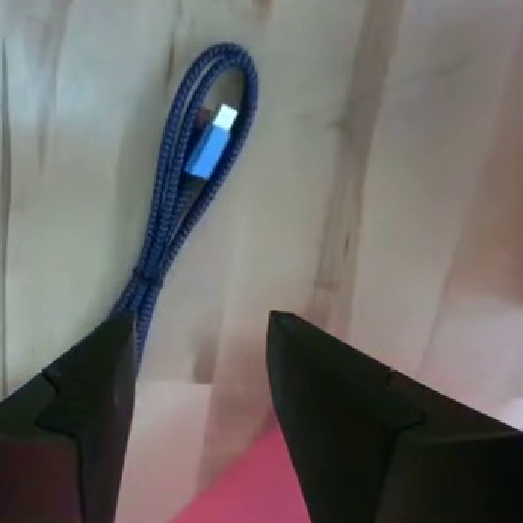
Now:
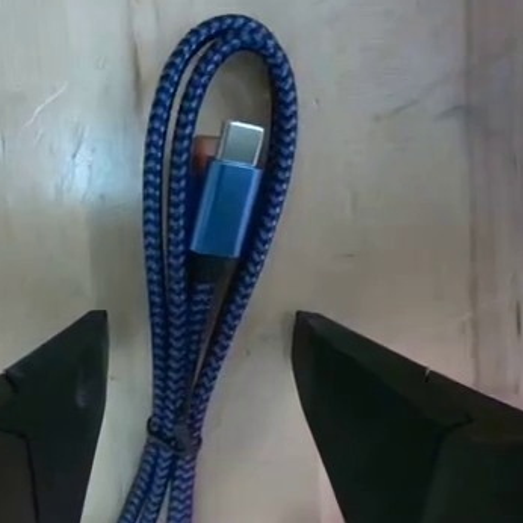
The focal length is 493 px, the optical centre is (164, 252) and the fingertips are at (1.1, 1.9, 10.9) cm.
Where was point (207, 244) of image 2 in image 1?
[194, 169]
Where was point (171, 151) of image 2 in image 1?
[186, 113]
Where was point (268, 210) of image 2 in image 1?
[229, 158]
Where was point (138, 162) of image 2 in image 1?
[160, 111]
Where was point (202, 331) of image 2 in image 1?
[178, 218]
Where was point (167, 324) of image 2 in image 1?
[161, 210]
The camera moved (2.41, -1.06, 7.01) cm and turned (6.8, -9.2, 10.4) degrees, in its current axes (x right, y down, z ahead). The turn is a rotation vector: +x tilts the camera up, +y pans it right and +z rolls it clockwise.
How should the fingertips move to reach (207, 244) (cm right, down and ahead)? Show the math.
Match in image 1: (194, 169)
Lens distortion: small
With the camera's turn undone = (194, 169) rotated by (-6.8, 9.2, -10.4) degrees = (263, 216)
Shift in x = 263 - 207 = 56 px
Pixels from centre = 263 - 164 = 99 px
Depth = (focal length × move right - pixels from centre × move ahead) / shift = (493 × 2.41 - 99 × 7.01) / 56 = (1188.13 - 693.99) / 56 = 494.14 / 56 = 8.8 cm
Right of the camera = (x - centre x) × depth / focal length = (207 - 164) × 8.8 / 493 = 0.8 cm
Down from the camera = (y - centre y) × depth / focal length = (244 - 252) × 8.8 / 493 = -0.1 cm
Offset = (right, down, depth) - fingertips = (0.8, -0.1, 8.8) - (1.1, 1.9, 10.9) = (-0.3, -2.0, -2.1) cm
Between the fingers? no
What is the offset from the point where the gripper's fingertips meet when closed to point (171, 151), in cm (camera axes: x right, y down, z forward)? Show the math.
Match in image 1: (186, 113)
Lens distortion: small
With the camera's turn undone = (186, 113) rotated by (-6.8, 9.2, -10.4) degrees = (244, 164)
Shift in x = 244 - 171 = 73 px
Pixels from centre = 244 - 164 = 80 px
Depth = (focal length × move right - pixels from centre × move ahead) / shift = (493 × 2.41 - 80 × 7.01) / 73 = (1188.13 - 560.8) / 73 = 627.33 / 73 = 8.6 cm
Right of the camera = (x - centre x) × depth / focal length = (171 - 164) × 8.6 / 493 = 0.1 cm
Down from the camera = (y - centre y) × depth / focal length = (151 - 252) × 8.6 / 493 = -1.8 cm
Offset = (right, down, depth) - fingertips = (0.1, -1.8, 8.6) - (1.1, 1.9, 10.9) = (-1.0, -3.7, -2.3) cm
Between the fingers? no
